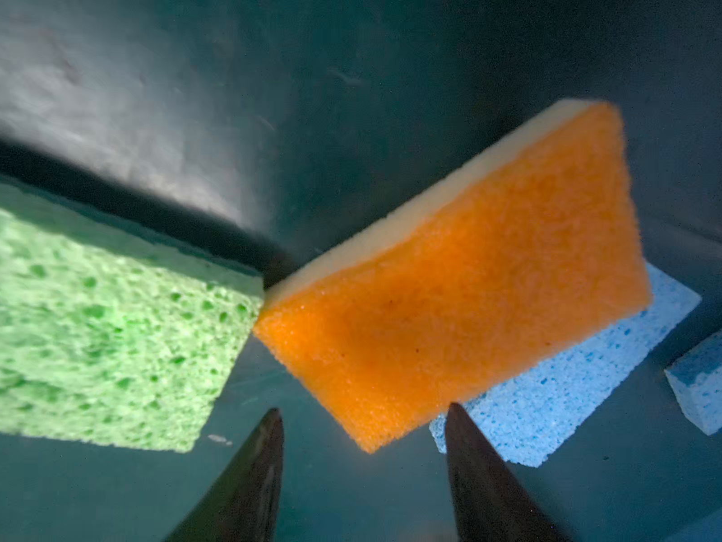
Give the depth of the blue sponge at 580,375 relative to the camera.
15.5 cm
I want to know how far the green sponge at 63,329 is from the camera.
8.3 cm
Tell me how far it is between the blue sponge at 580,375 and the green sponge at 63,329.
20.5 cm
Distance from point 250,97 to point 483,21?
7.1 cm
